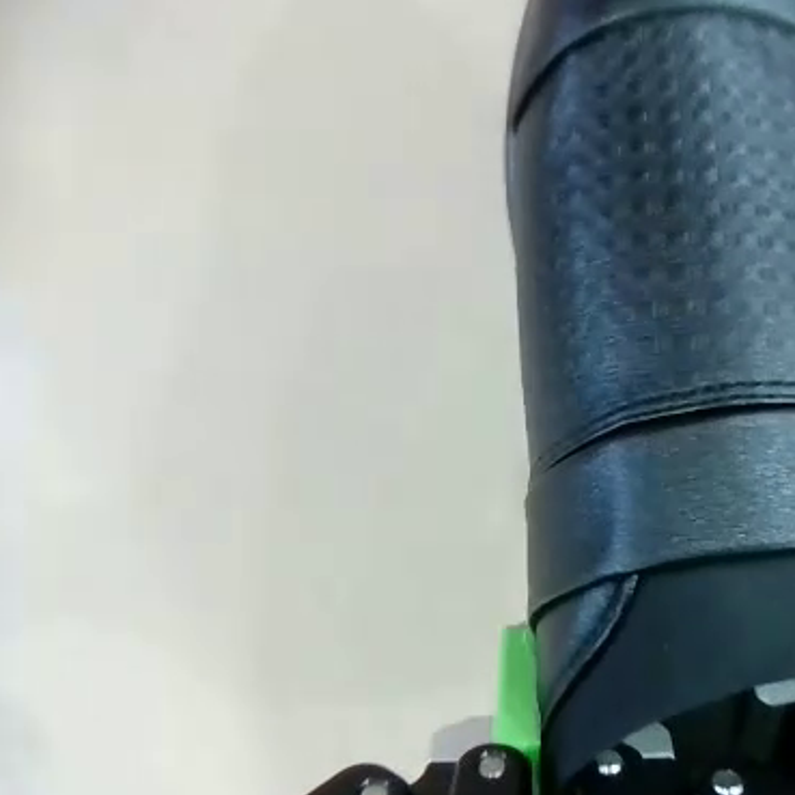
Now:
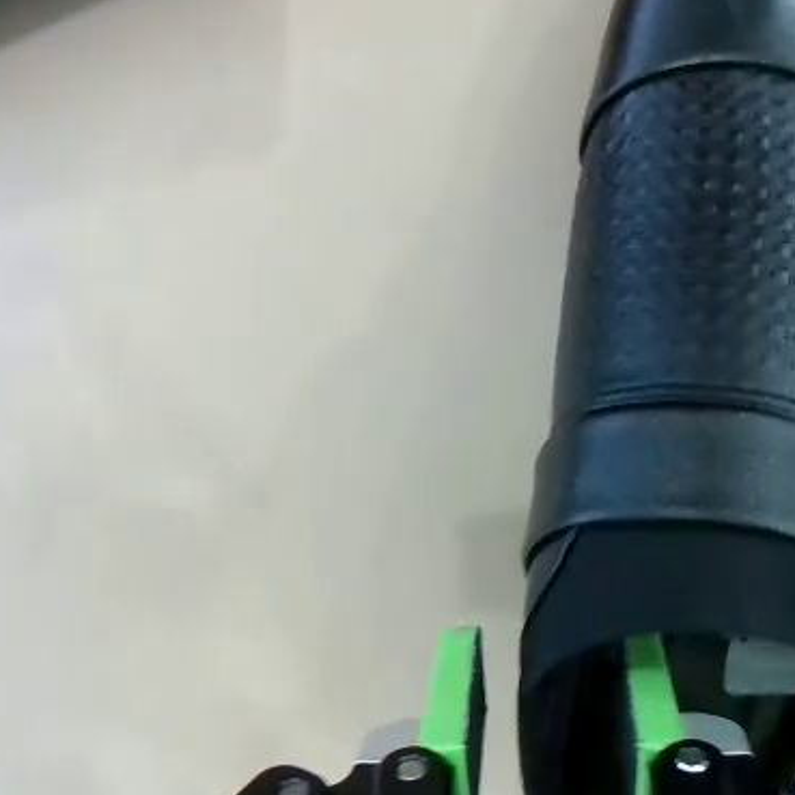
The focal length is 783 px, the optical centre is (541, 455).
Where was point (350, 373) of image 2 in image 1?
[15, 490]
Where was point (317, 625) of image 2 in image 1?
[35, 650]
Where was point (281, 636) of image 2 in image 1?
[19, 659]
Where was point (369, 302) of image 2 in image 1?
[15, 446]
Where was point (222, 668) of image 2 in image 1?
out of view
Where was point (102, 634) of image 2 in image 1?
out of view
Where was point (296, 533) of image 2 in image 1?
[11, 591]
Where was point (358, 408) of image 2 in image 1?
[23, 511]
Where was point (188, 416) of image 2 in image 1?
out of view
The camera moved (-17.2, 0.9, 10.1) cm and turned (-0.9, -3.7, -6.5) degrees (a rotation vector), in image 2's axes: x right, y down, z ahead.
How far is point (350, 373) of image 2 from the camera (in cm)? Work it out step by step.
In image 1: (15, 490)
Lens distortion: too large to triangulate
Depth ≈ 22.6 cm
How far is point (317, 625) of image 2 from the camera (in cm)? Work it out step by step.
In image 1: (35, 650)
Lens distortion: too large to triangulate
Depth ≈ 25.0 cm
